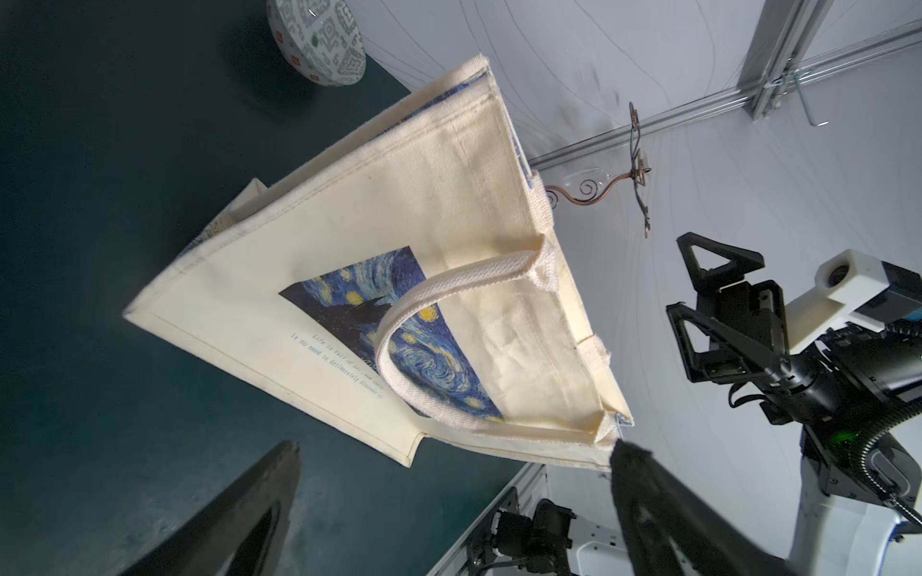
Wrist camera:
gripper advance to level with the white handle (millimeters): 98
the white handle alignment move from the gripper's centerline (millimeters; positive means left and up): [-38, 18]
